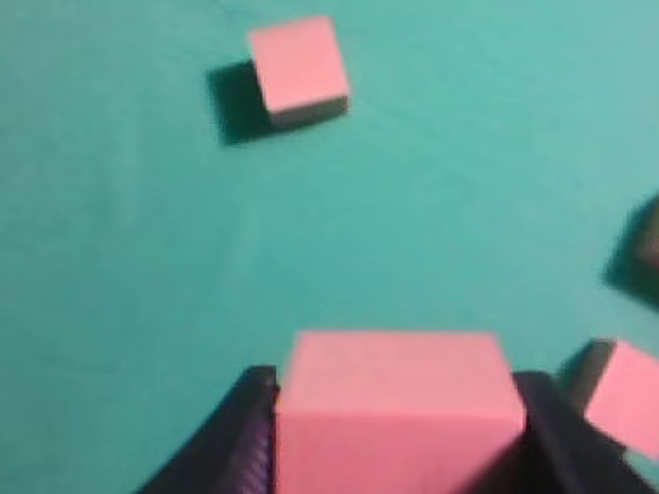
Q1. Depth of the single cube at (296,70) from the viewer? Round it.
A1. 31 cm

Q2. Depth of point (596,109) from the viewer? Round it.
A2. 33 cm

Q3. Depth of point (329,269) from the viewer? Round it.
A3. 33 cm

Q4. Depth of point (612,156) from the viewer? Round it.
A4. 33 cm

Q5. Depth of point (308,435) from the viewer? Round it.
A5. 10 cm

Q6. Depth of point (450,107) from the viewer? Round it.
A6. 33 cm

